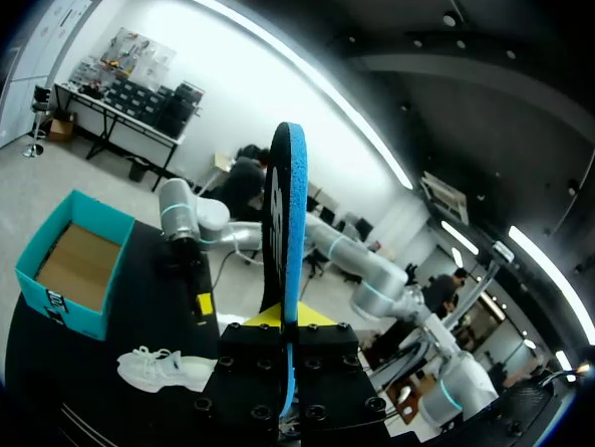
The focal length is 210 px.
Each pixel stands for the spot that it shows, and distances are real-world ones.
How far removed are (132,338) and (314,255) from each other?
128.75 inches

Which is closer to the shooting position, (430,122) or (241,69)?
(241,69)

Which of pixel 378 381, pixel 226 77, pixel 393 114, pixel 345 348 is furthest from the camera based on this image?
pixel 393 114

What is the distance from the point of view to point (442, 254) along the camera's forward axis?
600.7cm

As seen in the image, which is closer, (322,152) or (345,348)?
(345,348)

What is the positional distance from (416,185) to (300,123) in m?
2.92

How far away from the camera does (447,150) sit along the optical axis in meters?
3.09

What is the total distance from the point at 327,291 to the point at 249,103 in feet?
10.35

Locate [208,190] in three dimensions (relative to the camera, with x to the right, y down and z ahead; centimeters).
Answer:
(-133.7, -49.8, 295.8)

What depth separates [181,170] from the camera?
2796mm

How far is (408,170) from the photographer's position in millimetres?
3881

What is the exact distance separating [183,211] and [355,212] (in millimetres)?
4347

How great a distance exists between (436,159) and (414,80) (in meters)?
2.16

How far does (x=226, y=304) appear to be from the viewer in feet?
5.80

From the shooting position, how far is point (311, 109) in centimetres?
300.7

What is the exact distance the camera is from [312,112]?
3031 mm

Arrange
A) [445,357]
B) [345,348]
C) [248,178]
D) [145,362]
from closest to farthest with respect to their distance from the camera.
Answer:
[345,348] < [145,362] < [445,357] < [248,178]

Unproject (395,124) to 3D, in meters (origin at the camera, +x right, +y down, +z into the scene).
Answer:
(1.782, -1.783, 3.227)

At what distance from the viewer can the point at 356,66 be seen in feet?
7.48

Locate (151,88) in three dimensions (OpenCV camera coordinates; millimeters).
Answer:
(-1736, -1615, 1691)

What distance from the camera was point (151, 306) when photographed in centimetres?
52.8

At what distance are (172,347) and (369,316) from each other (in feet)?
1.96

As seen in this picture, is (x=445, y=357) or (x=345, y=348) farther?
(x=445, y=357)
